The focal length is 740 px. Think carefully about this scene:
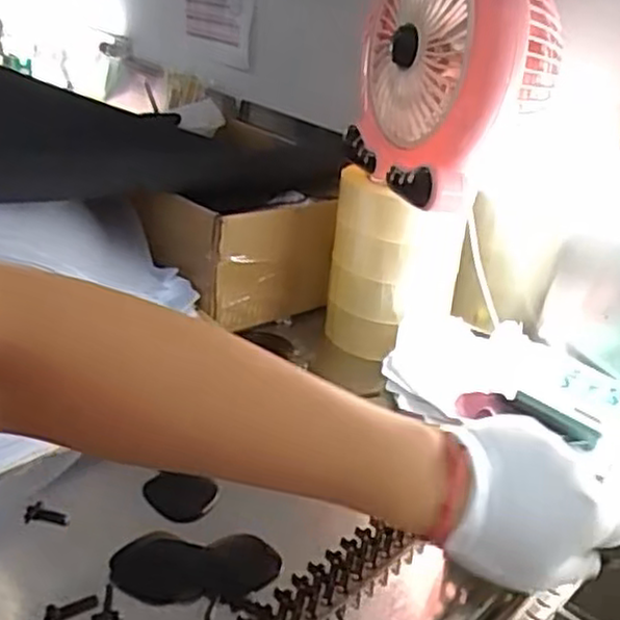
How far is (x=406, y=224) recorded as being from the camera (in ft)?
2.28

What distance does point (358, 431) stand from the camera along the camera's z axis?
0.34 metres

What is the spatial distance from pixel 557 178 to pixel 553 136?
2.34 inches

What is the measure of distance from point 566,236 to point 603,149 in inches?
5.28

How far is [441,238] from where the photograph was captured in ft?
2.30

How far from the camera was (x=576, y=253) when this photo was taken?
0.80 meters

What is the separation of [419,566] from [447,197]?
380 mm

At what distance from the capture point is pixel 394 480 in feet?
1.12

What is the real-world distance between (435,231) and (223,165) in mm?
339

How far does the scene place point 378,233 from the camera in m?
0.72

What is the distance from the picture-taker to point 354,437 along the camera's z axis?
0.34m

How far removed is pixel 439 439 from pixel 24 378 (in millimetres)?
185

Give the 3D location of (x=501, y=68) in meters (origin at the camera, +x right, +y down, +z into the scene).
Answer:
(0.167, -0.209, 0.604)

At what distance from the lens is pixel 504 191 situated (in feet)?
2.57

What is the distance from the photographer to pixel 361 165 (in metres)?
0.76

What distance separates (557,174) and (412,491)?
0.50m

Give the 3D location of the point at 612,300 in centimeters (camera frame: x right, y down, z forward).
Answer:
(33.6, -1.2, 77.9)

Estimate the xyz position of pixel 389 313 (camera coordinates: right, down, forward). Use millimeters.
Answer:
(87, 2, 766)
